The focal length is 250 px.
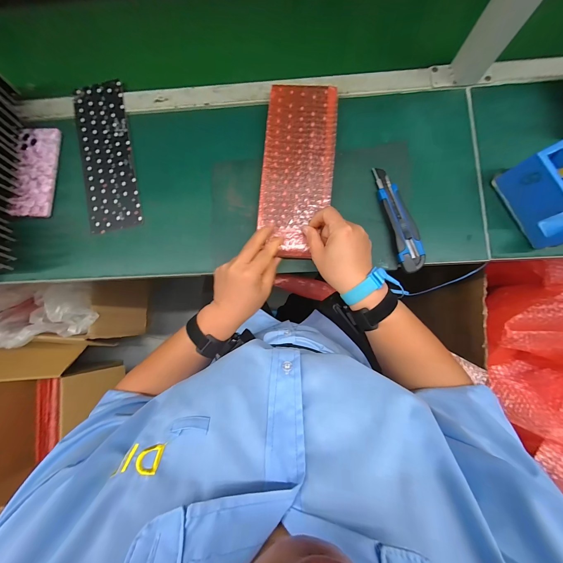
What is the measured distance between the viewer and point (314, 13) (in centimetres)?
69.4

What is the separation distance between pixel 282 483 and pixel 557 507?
183 mm

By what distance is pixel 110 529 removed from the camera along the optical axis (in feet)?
0.545

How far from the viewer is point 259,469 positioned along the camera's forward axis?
0.627 ft

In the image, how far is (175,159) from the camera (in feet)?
1.460

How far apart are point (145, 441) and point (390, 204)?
42.9 centimetres

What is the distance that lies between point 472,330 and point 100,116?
865mm

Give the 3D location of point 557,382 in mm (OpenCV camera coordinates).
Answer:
(627, 229, 576)

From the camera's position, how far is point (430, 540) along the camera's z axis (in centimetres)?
16.3

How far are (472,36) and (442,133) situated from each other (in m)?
0.133

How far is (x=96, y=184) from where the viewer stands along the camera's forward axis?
0.447 meters

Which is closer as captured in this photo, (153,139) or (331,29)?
(153,139)

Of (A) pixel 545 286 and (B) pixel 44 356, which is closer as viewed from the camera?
(A) pixel 545 286

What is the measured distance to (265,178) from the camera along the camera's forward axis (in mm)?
406

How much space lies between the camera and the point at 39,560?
15.4cm

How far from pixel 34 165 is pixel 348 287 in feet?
1.909

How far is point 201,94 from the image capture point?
464mm

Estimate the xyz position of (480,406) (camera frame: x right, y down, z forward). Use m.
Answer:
(0.235, 0.147, 0.299)

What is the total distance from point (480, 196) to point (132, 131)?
0.603 meters

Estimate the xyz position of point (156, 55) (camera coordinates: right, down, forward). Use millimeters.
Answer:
(-332, -601, 674)

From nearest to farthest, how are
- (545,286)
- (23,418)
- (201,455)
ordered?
(201,455)
(545,286)
(23,418)

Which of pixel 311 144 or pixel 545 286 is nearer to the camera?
pixel 311 144

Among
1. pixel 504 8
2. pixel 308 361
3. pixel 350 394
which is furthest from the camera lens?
pixel 504 8
